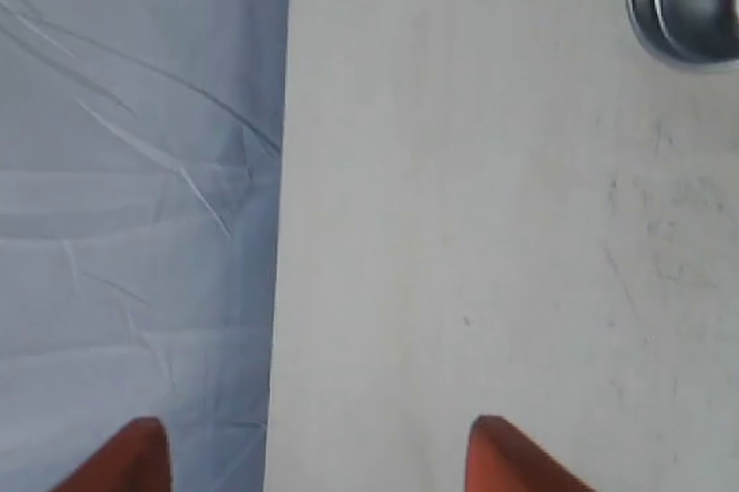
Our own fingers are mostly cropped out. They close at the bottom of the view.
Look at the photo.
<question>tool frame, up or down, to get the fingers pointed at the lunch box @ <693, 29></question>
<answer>Up.</answer>
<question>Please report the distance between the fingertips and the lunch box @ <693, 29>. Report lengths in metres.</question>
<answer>0.237 metres.</answer>
